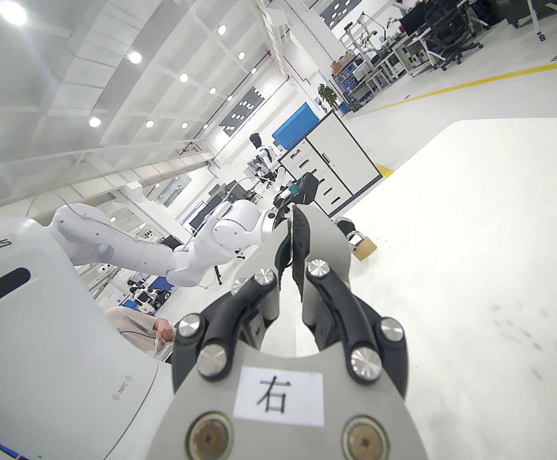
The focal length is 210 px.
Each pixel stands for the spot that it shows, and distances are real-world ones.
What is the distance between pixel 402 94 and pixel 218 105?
4579mm

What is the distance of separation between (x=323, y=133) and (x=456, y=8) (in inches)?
110.83

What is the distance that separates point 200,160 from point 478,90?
592.5cm

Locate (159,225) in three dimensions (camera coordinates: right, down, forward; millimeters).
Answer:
(-2854, 158, 4901)

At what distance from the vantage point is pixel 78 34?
7.166ft

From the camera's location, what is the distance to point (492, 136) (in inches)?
14.57

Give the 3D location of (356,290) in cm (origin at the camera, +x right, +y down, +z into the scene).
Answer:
(14.3, 13.2, 37.9)

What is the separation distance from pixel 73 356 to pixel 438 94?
3.752 meters

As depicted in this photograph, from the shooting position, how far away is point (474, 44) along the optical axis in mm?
2550

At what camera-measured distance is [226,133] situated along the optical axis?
5.954 meters

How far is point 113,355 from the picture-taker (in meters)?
0.323

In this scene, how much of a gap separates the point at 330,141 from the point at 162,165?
5204 millimetres

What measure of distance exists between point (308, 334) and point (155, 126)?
5.840m

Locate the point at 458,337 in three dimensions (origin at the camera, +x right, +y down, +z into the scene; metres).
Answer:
(0.194, 0.128, 0.209)

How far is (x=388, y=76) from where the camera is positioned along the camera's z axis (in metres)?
4.909

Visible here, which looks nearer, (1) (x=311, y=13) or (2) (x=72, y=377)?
(2) (x=72, y=377)

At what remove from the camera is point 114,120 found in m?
3.762

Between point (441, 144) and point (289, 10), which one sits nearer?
point (441, 144)

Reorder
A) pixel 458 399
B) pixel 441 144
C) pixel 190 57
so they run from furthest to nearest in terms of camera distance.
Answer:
pixel 190 57, pixel 441 144, pixel 458 399

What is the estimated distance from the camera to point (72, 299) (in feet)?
1.026

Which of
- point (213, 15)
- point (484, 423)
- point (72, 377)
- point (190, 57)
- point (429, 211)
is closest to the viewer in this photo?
point (484, 423)

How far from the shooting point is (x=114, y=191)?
464.0cm

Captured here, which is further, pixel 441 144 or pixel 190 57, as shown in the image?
pixel 190 57
